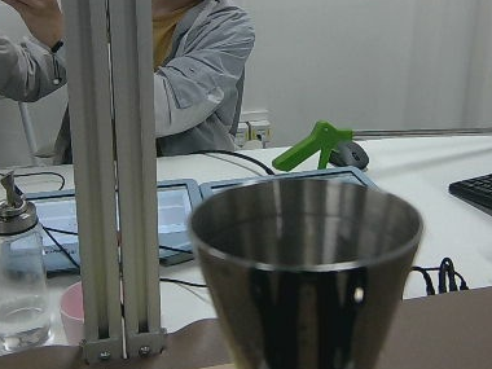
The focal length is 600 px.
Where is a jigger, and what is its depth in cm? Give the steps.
Position in the image: (311, 308)
Edge pixels: (212, 299), (400, 299)
Apparent size = 400 − 212 = 188 px
Actual size ≈ 3.8 cm
Distance = focal length × actual size / apparent size = 600 × 3.8 / 188 = 12.1 cm
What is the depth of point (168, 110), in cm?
117.7
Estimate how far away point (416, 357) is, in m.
0.52
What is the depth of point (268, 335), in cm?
12.4
